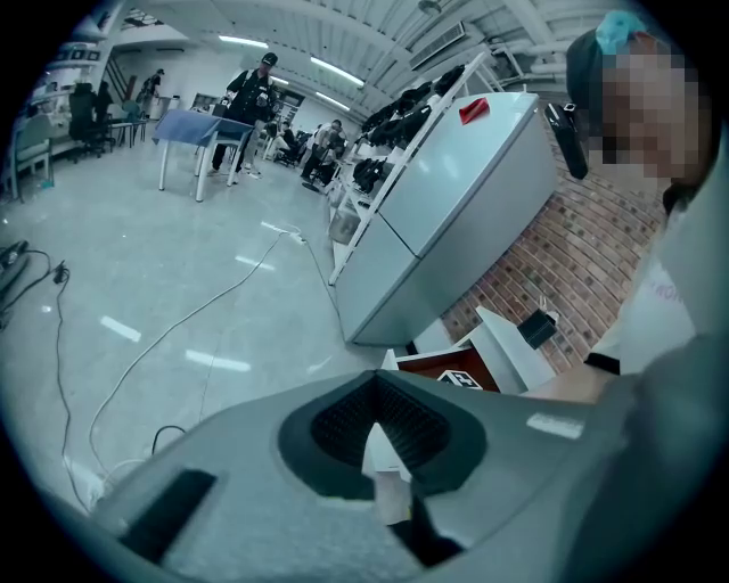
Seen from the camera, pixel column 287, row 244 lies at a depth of 144 centimeters.
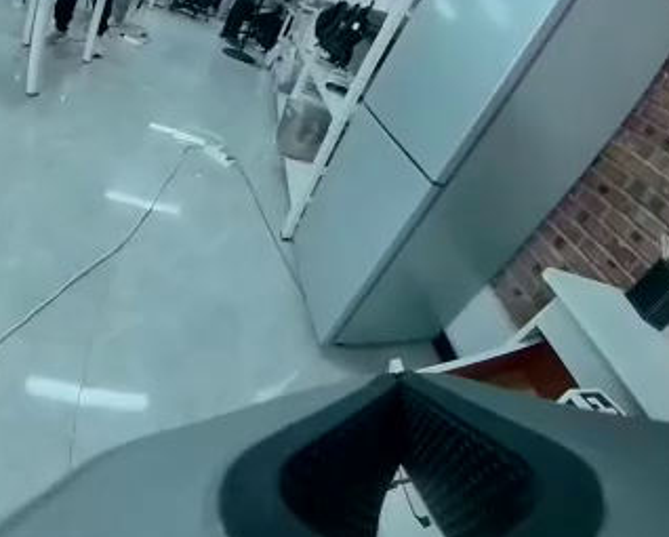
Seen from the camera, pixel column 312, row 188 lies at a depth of 123 centimeters.
